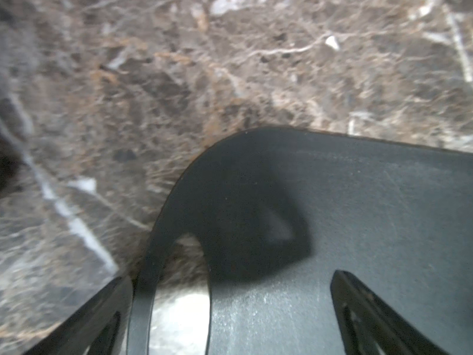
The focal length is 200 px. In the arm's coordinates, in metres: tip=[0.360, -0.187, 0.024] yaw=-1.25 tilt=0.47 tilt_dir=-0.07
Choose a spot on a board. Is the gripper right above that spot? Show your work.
Board: pixel (377, 200)
Going straight down, the gripper lands at: (224, 276)
Error right in the picture ≈ 0.089 m
Error up in the picture ≈ 0.035 m
Picture right, in the arm's axes = (cos(yaw), sin(yaw)) = (cos(-1.25), sin(-1.25)) = (0.315, -0.949)
Picture up, in the arm's axes = (-sin(yaw), cos(yaw)) = (0.949, 0.315)
Move = error right × picture right + error up × picture up = 0.089 × (0.315, -0.949) + 0.035 × (0.949, 0.315) = (0.061, -0.073) m
Target = tip + move = (0.360, -0.187) + (0.061, -0.073) = (0.421, -0.260) m
Distance to move = √(0.061² + (-0.073)²) = 0.095 m
Lined up (within 0.02 m)? 0.095 ≥ 0.02, so no
